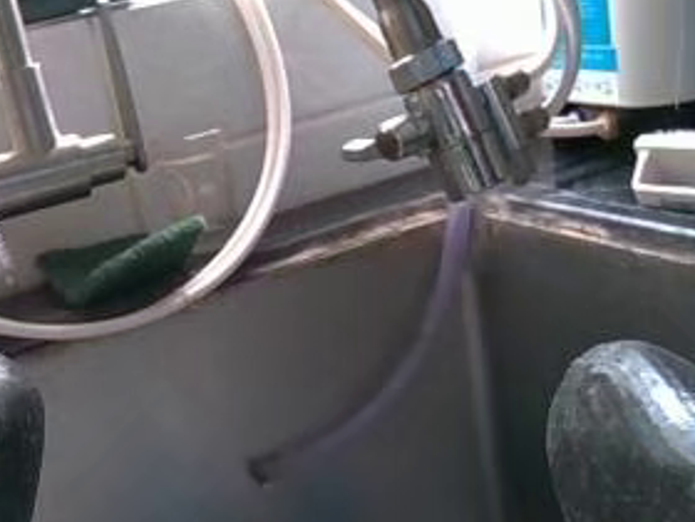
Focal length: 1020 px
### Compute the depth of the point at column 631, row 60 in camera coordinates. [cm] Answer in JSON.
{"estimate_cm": 46.3}

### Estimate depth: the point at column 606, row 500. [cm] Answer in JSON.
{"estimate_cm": 9.2}

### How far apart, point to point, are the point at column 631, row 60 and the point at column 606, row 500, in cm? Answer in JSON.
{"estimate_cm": 40.1}

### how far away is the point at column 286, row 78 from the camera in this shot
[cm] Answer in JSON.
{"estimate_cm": 50.4}

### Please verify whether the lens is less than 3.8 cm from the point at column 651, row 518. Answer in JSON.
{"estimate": false}

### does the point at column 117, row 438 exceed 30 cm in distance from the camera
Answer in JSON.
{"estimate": true}

